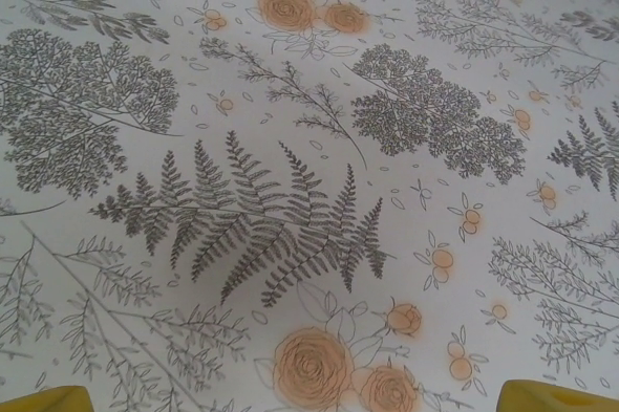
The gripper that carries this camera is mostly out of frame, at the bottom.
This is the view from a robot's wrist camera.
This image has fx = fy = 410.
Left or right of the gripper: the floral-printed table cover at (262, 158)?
Left
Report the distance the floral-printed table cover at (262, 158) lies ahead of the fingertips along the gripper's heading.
About 168mm
